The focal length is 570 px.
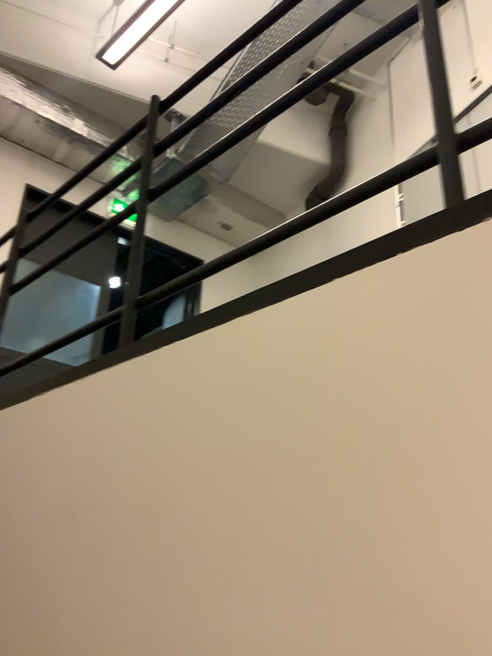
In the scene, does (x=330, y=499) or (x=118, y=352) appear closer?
(x=330, y=499)

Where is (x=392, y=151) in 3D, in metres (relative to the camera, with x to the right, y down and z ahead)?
(1.12, -1.35, 4.36)

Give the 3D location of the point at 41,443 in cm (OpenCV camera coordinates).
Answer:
(-57, 32, 160)

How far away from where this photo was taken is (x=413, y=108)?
13.7ft

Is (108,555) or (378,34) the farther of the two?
(378,34)

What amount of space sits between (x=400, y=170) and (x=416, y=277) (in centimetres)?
22

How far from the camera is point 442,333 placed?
0.83 m

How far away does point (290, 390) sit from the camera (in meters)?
1.01

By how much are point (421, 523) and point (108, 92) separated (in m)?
4.70

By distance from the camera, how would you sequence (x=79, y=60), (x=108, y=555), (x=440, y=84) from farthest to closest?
(x=79, y=60) > (x=108, y=555) > (x=440, y=84)

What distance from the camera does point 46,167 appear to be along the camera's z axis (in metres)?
4.96

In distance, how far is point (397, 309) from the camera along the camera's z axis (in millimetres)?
902

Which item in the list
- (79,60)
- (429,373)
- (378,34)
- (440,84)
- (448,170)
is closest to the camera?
(429,373)

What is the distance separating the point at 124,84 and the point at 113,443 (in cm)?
406

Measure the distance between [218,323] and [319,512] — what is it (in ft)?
1.61

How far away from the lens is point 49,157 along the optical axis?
16.1ft

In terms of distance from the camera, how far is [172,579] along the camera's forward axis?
1.05m

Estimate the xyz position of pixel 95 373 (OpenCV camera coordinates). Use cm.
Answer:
(-40, 12, 152)

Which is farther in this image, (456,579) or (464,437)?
(464,437)

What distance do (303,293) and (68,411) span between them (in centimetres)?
81

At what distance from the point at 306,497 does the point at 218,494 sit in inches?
8.0

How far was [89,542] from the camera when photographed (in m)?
1.27

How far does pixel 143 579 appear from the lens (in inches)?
43.6
